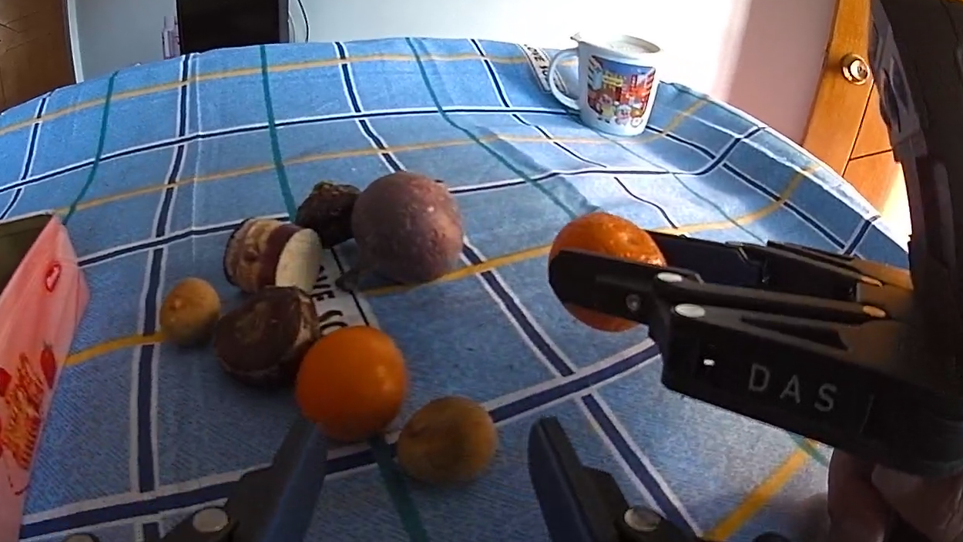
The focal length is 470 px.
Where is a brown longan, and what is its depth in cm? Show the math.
Position in the image: (447, 439)
Opposite edges: (396, 441), (497, 441)
Size in pixels = 497 − 396 = 101 px
Physical size ≈ 2.9 cm
Distance from the camera = focal length × physical size ÷ size in pixels = 470 × 2.9 ÷ 101 = 13.5 cm
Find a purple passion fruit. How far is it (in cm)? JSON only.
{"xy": [409, 227], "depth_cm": 18.4}
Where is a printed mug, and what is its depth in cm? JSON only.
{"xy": [613, 85], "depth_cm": 39.7}
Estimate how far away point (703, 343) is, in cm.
8.5
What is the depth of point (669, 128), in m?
0.430
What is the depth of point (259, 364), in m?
0.147
